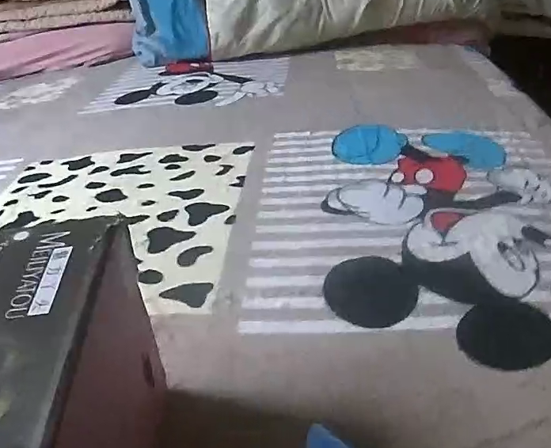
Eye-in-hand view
i need the depth for the spot at pixel (80, 43)
Use mm.
1111
Answer this for the image: the spot at pixel (495, 116) closer to the camera than the spot at pixel (540, 73)? Return a boolean.
True
Verify: the spot at pixel (518, 191) has smaller depth from the camera than the spot at pixel (259, 60). Return a boolean.
True
Please compute the straight-line distance between the spot at pixel (7, 370) and the spot at pixel (540, 73). Use mm.
1395
how far away is the spot at pixel (423, 309) from the camera in this shot
Use mm.
349
Determine the distance from the spot at pixel (518, 191) to the spot at pixel (495, 116). Use mm.
212
